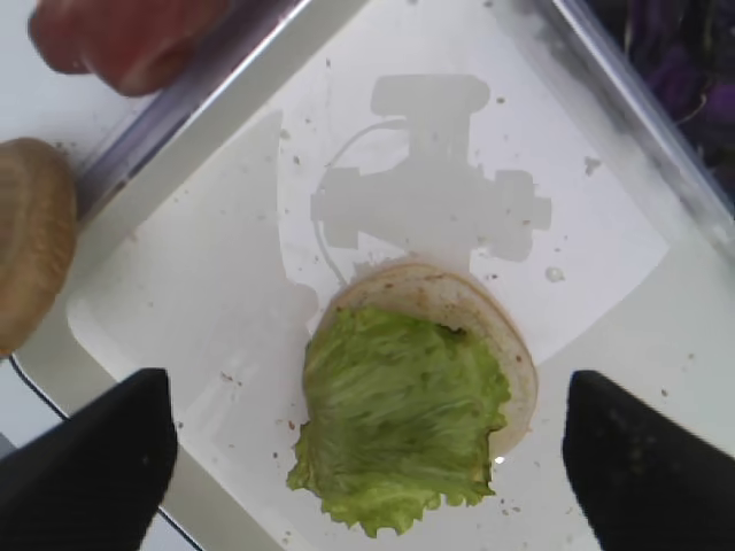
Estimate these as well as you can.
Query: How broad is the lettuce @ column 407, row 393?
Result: Looks like 6.4 cm.
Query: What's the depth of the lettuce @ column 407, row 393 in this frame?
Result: I'd say 19.3 cm.
